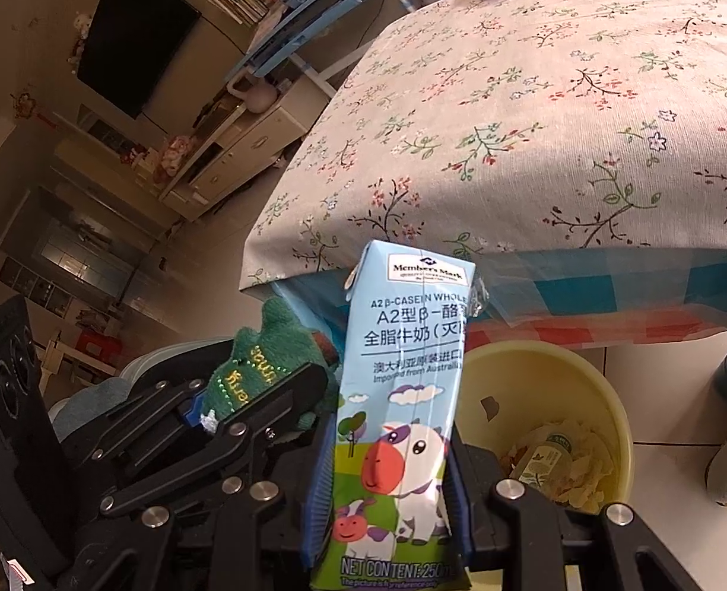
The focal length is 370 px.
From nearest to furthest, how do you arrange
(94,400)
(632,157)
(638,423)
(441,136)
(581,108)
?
(632,157) → (581,108) → (441,136) → (638,423) → (94,400)

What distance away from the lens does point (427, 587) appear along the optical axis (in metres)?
0.068

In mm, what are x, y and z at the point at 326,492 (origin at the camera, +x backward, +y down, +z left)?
(-84, 50, 10)

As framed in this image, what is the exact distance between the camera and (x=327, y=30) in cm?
136.3

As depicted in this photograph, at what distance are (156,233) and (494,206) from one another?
4.681 m

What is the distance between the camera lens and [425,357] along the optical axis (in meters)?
0.107

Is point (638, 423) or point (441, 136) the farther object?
point (638, 423)

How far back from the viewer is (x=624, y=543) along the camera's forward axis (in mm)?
45

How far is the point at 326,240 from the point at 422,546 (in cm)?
21.4

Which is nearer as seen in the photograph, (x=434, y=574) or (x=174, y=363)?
(x=434, y=574)

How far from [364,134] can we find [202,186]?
234.0 cm

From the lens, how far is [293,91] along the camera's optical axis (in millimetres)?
1515

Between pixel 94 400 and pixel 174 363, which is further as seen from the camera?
pixel 94 400

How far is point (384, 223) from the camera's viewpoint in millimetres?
218

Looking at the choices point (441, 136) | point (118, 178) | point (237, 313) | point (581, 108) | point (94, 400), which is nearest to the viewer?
point (581, 108)

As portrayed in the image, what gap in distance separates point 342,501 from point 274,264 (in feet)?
0.839

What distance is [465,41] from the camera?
284 millimetres

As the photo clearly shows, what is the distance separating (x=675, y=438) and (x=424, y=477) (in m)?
0.474

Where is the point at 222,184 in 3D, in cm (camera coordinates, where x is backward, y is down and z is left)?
(-216.6, -73.2, 91.3)

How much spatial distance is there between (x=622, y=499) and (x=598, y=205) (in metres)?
0.194

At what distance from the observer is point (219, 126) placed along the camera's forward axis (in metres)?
1.719

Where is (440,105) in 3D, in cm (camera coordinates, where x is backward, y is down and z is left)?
(-23.4, -13.9, -5.3)

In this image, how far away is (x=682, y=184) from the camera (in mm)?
105
